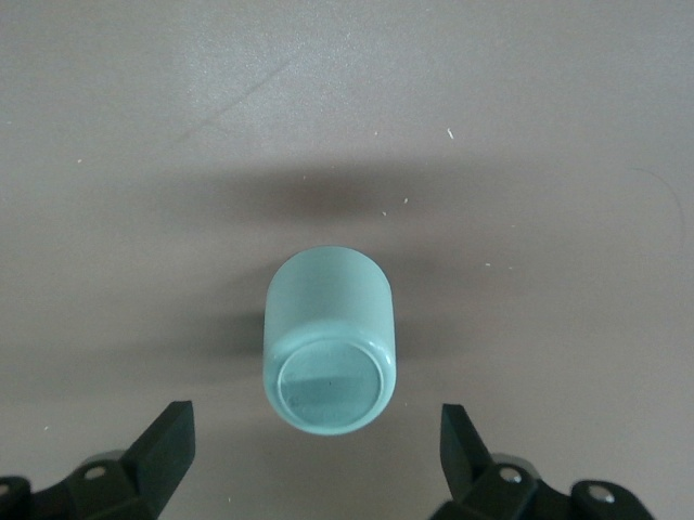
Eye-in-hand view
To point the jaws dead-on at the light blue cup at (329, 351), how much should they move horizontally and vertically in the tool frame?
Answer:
right by 0.3 cm / up by 2.3 cm
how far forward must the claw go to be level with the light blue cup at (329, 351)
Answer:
approx. 0.6 cm
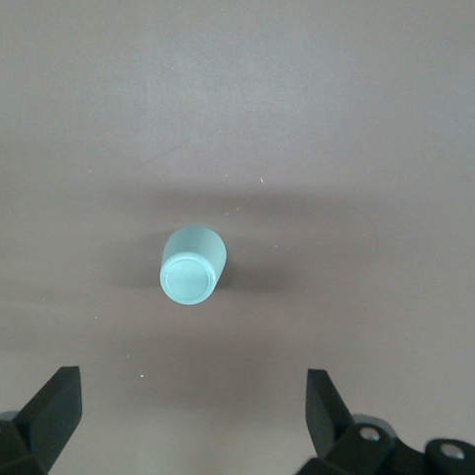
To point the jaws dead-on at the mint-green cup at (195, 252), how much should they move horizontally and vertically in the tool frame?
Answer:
left by 1.5 cm / up by 2.0 cm
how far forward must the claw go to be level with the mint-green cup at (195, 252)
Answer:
approx. 22.5 cm
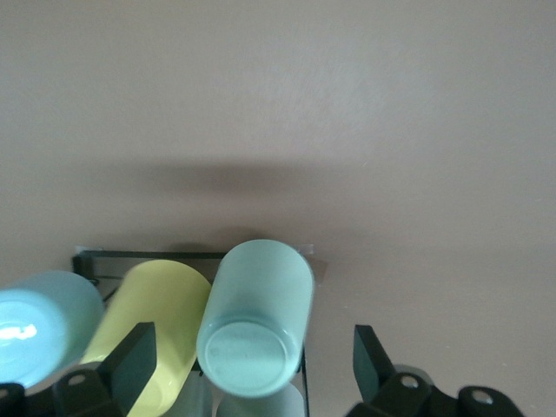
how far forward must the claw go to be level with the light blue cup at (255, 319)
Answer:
approx. 1.5 cm
